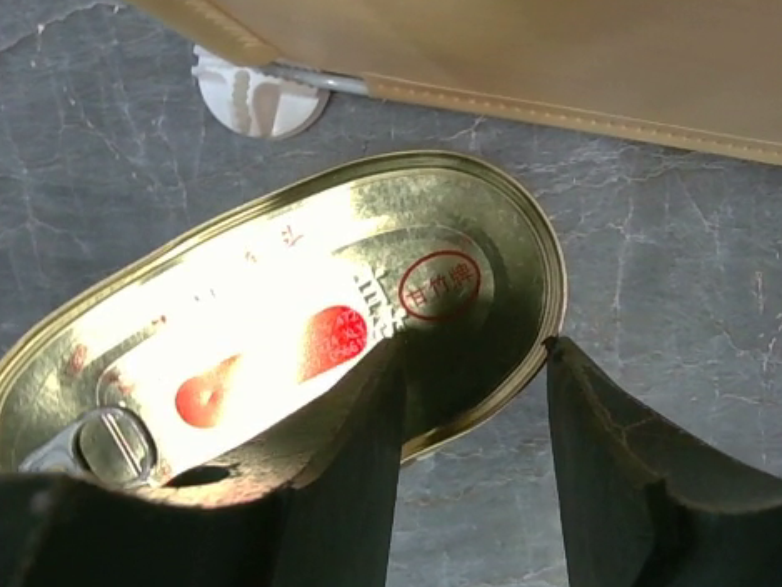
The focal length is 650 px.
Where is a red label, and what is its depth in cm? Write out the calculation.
Location: (441, 284)
Opposite edges: (399, 285), (479, 285)
Size in pixels = 479 - 399 = 80 px
Real size ≈ 1.8 cm
Distance = focal length × real size / size in pixels = 650 × 1.8 / 80 = 14.6 cm
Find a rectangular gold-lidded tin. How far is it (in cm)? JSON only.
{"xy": [229, 327], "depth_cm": 15.1}
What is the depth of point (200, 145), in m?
0.19
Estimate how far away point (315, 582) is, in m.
0.07
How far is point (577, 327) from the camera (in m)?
0.19
